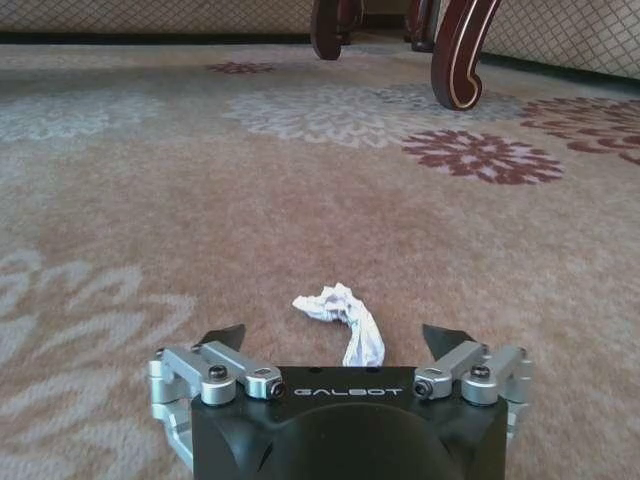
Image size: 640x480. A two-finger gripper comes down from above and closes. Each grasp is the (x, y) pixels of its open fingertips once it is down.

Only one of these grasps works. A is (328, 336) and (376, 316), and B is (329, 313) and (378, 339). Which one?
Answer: A

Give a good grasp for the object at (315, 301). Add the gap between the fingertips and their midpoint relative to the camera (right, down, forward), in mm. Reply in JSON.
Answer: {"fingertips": [[308, 286], [388, 368]], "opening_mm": 84, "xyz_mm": [18, 51, 248]}

